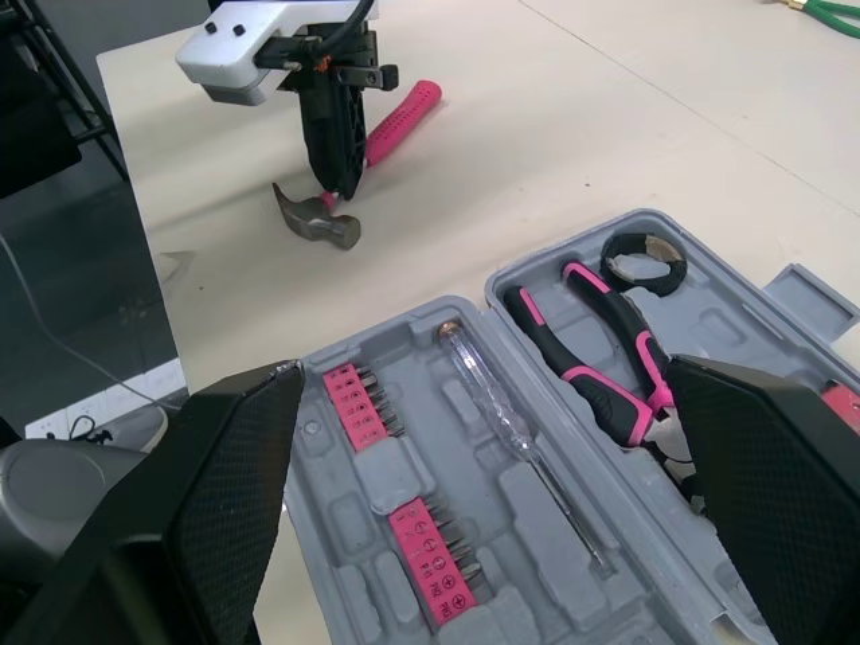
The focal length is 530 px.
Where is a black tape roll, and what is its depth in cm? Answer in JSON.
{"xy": [649, 245], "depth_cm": 30.1}
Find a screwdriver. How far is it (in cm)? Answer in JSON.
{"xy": [485, 389], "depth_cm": 25.4}
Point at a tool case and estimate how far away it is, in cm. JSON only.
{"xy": [673, 587], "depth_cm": 19.4}
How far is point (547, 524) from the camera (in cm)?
21.4
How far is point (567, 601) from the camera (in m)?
0.197
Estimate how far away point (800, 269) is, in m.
0.252
